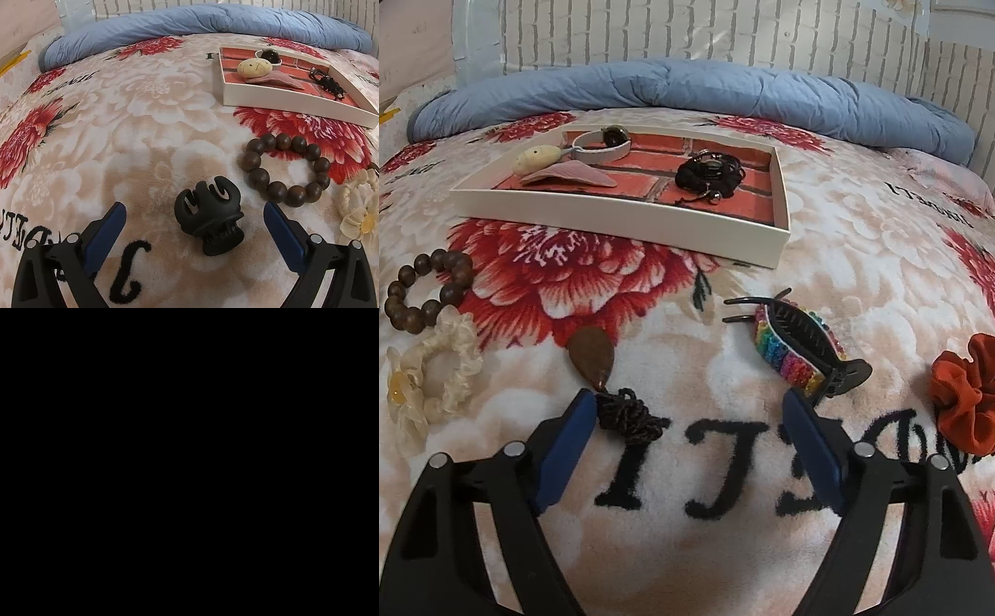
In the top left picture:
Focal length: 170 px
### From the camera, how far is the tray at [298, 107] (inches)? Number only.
7.8

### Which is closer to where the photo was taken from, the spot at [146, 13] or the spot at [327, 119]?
spot at [327, 119]

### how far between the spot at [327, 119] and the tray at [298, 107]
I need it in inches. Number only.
2.5

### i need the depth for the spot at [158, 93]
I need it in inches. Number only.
10.2

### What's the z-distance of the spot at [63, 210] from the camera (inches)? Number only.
5.3

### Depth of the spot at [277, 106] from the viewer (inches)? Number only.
8.1

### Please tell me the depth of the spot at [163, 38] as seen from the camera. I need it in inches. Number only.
22.6

